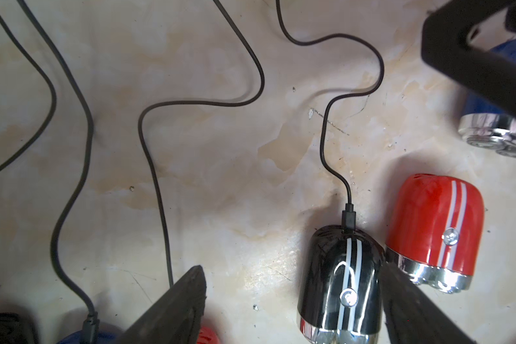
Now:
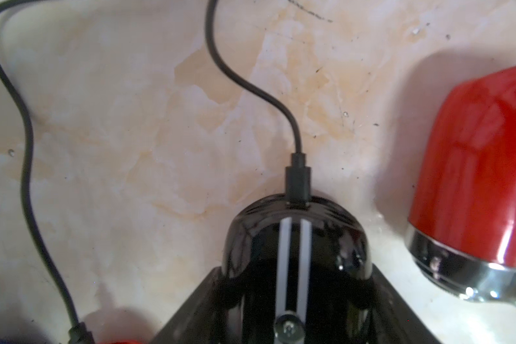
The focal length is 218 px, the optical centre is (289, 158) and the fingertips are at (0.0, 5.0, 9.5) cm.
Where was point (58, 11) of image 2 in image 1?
[190, 108]
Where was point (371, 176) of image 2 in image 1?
[365, 218]
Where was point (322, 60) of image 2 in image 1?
[342, 153]
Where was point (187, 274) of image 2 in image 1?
[247, 277]
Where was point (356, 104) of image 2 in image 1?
[359, 178]
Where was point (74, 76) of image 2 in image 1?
[190, 145]
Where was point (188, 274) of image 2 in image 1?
[247, 277]
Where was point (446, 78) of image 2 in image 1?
[404, 170]
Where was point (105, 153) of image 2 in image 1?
[202, 194]
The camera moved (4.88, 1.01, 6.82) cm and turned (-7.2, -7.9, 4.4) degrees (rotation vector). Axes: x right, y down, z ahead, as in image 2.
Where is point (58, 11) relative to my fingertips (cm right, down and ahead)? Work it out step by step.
Match in image 1: (190, 108)
Lens distortion: small
Corrected for the turn = (190, 108) rotated by (7.2, 7.9, -4.4) degrees = (217, 88)
Parallax in x = 217 - 58 = 159 px
Pixels from centre = 217 - 289 = -72 px
Depth = (focal length · move right - pixels from centre · move ahead) / parallax = (218 · 4.88 - (-72) · 6.82) / 159 = (1063.84 - (-491.04)) / 159 = 1554.88 / 159 = 9.8 cm
Right of the camera ≈ -10.5 cm
Down from the camera ≈ -6.1 cm
From the fingertips = (right, down, depth) - fingertips = (-10.5, -6.1, 9.8) - (0.0, 5.0, 9.5) = (-10.5, -11.1, 0.3) cm
Is that point where the fingertips would close? no
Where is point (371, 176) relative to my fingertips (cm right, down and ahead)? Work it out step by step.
Match in image 1: (365, 218)
Lens distortion: small
Corrected for the turn = (365, 218) rotated by (7.2, 7.9, -4.4) degrees = (402, 185)
Parallax in x = 402 - 371 = 31 px
Pixels from centre = 402 - 289 = 113 px
Depth = (focal length · move right - pixels from centre · move ahead) / parallax = (218 · 4.88 - 113 · 6.82) / 31 = (1063.84 - 770.66) / 31 = 293.18 / 31 = 9.5 cm
Right of the camera = (x - centre x) · depth / focal length = (371 - 289) · 9.5 / 218 = 3.6 cm
Down from the camera = (y - centre y) · depth / focal length = (176 - 158) · 9.5 / 218 = 0.8 cm
From the fingertips = (right, down, depth) - fingertips = (3.6, 0.8, 9.5) - (0.0, 5.0, 9.5) = (3.6, -4.2, 0.0) cm
Is that point where the fingertips would close? no
